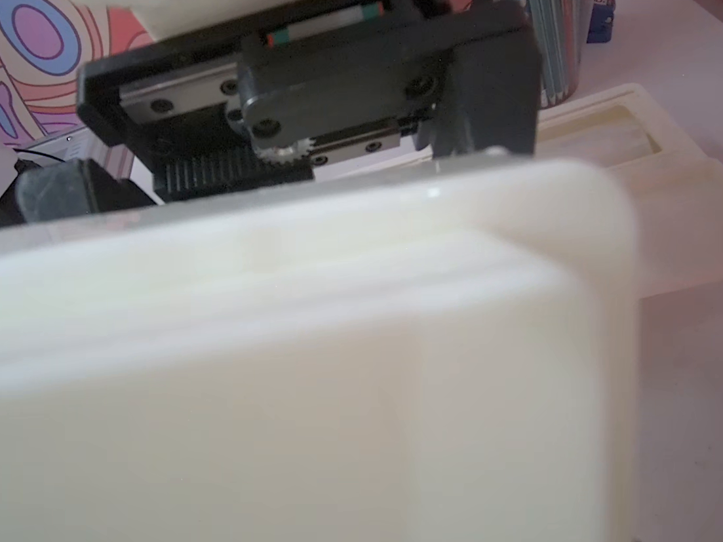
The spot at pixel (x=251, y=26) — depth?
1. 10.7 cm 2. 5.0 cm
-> 1
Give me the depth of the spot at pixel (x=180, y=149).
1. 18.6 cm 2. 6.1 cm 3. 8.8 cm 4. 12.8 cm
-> 4
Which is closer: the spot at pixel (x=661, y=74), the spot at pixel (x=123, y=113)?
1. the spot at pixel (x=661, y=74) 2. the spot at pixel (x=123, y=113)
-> 2
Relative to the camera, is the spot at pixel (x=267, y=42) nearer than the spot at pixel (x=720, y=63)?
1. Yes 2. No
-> 1
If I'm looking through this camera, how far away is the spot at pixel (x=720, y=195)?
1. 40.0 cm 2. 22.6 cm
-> 1
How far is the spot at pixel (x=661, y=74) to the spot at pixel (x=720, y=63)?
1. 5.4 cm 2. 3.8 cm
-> 1
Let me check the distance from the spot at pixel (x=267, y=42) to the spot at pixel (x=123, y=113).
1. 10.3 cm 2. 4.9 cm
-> 2
